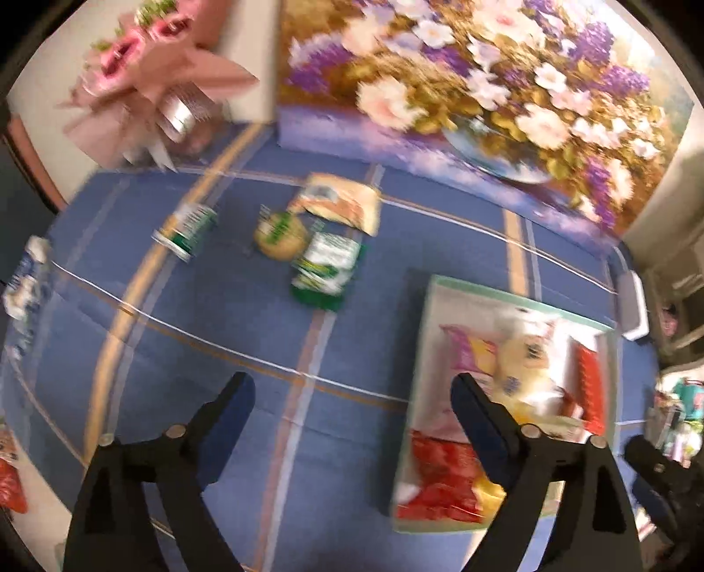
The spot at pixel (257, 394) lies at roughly 21.7 cm from the camera.
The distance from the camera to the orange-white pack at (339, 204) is 27.1 cm.
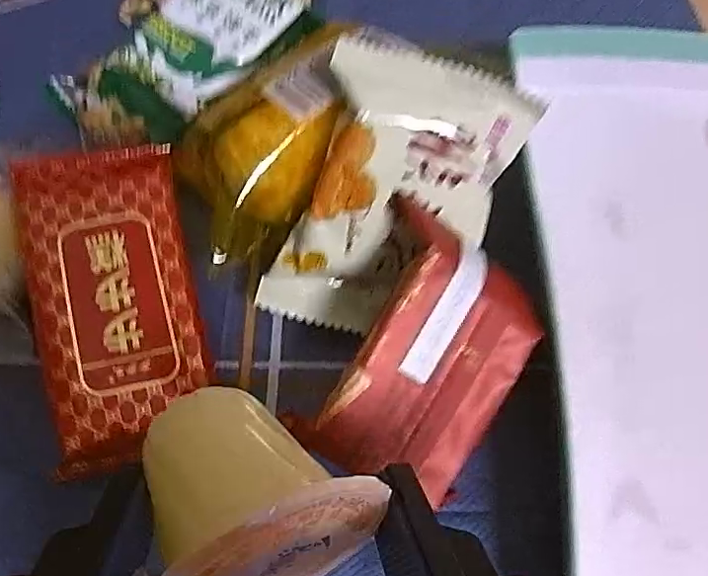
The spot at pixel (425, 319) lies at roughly 15.6 cm from the camera.
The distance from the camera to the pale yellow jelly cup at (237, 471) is 9.5 cm.
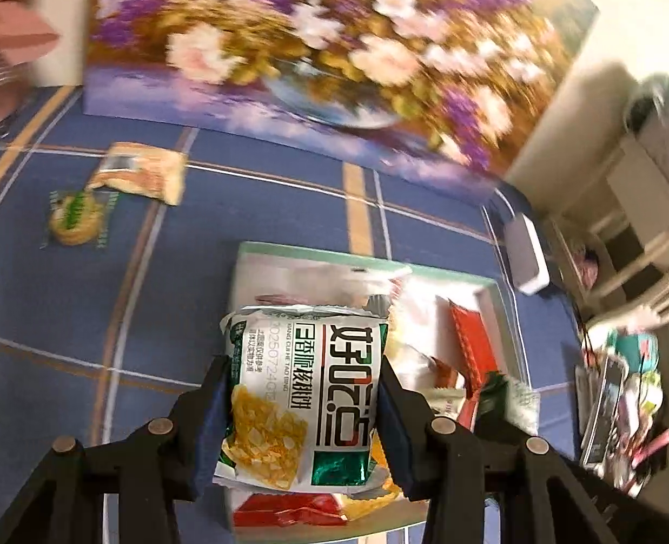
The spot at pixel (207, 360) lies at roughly 23.2 cm from the camera.
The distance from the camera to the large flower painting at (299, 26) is 27.8 cm.
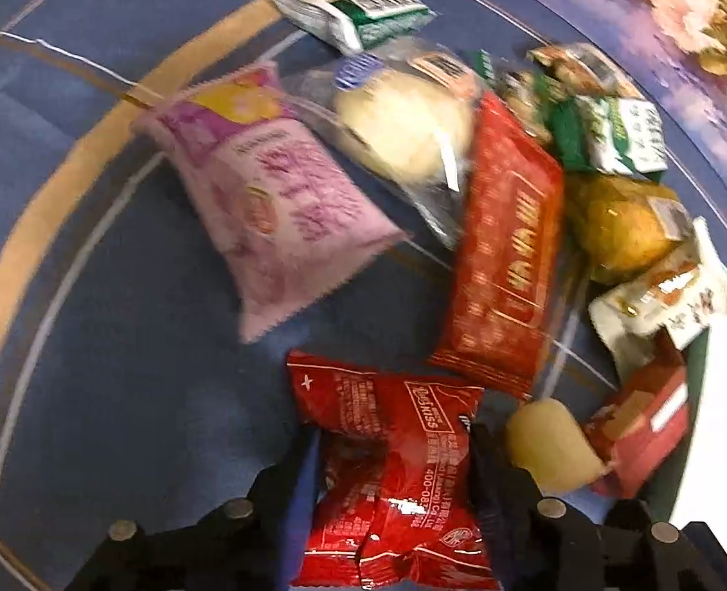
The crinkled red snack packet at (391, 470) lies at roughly 9.7 cm from the camera.
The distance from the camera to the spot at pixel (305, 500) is 8.8 cm.
